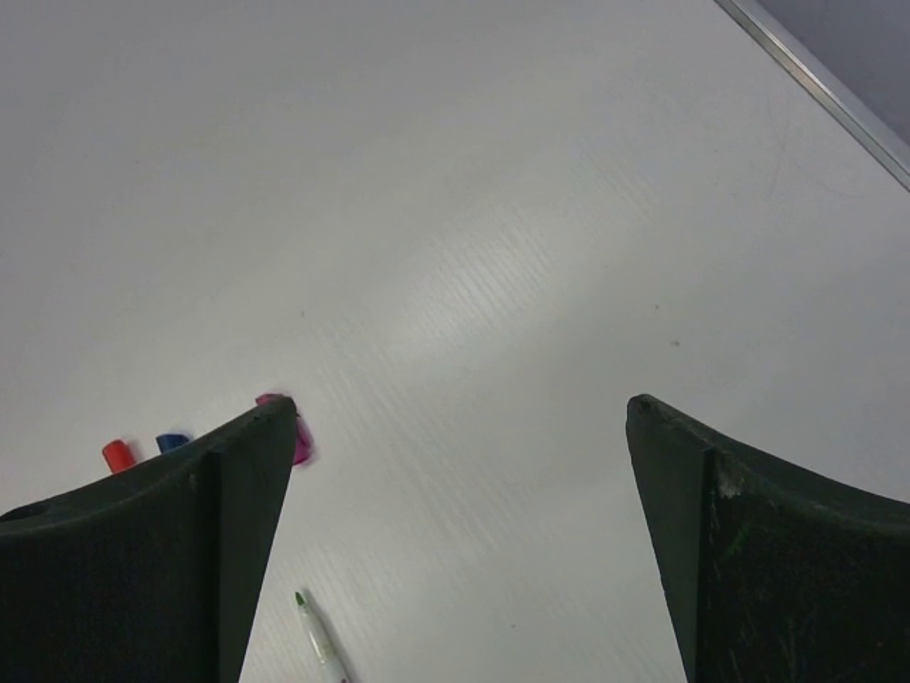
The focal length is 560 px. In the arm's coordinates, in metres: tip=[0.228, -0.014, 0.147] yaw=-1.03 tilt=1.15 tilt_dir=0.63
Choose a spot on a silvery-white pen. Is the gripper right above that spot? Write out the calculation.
Silvery-white pen: pixel (330, 658)
Going straight down, the gripper lands at: (515, 445)
Error right in the image ≈ -0.093 m
Error up in the image ≈ -0.102 m
Image right, in the arm's axes = (cos(yaw), sin(yaw)) = (cos(-1.03), sin(-1.03)) = (0.515, -0.857)
Image up, in the arm's axes = (-sin(yaw), cos(yaw)) = (0.857, 0.515)
Move = error right × image right + error up × image up = -0.093 × (0.515, -0.857) + (-0.102) × (0.857, 0.515) = (-0.135, 0.027) m
Target = tip + move = (0.228, -0.014) + (-0.135, 0.027) = (0.093, 0.013) m
Distance to move = √((-0.135)² + 0.027²) = 0.138 m
Lined up (within 0.02 m)? 0.138 ≥ 0.02, so no
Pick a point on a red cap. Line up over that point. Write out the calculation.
Red cap: pixel (118, 454)
Going straight down, the gripper lands at: (515, 445)
Error right in the image ≈ -0.222 m
Error up in the image ≈ -0.003 m
Image right, in the arm's axes = (cos(yaw), sin(yaw)) = (cos(-1.03), sin(-1.03)) = (0.515, -0.857)
Image up, in the arm's axes = (-sin(yaw), cos(yaw)) = (0.857, 0.515)
Move = error right × image right + error up × image up = -0.222 × (0.515, -0.857) + (-0.003) × (0.857, 0.515) = (-0.117, 0.189) m
Target = tip + move = (0.228, -0.014) + (-0.117, 0.189) = (0.111, 0.175) m
Distance to move = √((-0.117)² + 0.189²) = 0.222 m
Lined up to begin with (within 0.02 m)? 0.222 ≥ 0.02, so no
